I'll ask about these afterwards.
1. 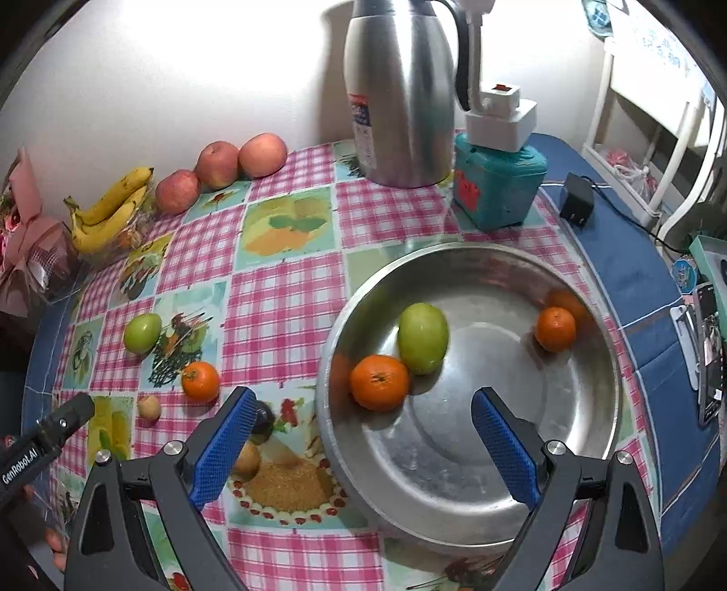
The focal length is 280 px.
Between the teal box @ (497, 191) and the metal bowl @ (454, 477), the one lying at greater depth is the teal box.
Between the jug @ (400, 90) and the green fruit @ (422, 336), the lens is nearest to the green fruit.
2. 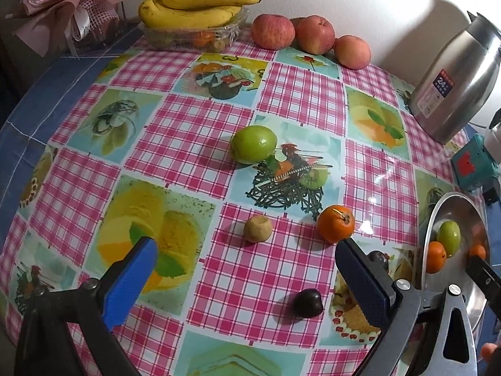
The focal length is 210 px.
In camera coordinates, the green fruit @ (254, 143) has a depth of 20 cm.
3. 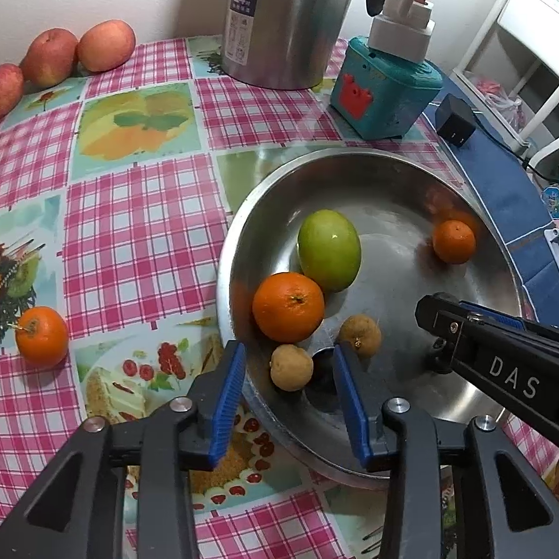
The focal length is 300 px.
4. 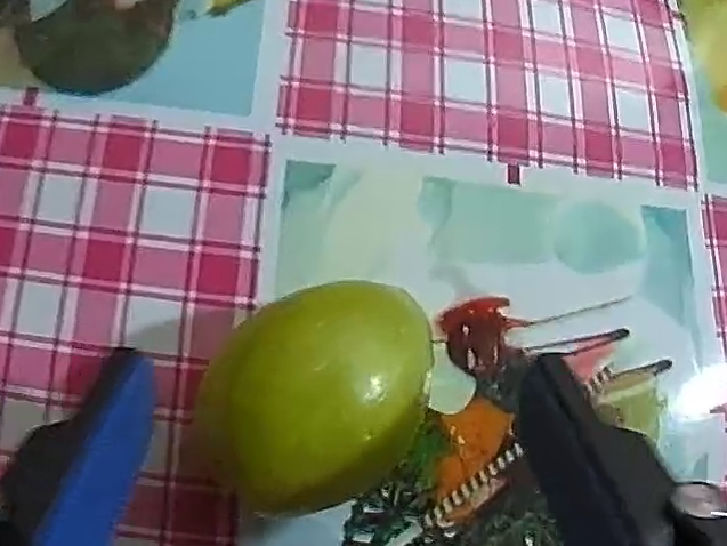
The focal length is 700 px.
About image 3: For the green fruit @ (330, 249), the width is 4 cm.
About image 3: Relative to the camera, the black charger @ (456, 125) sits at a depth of 28 cm.
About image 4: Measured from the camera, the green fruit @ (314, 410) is 11 cm away.
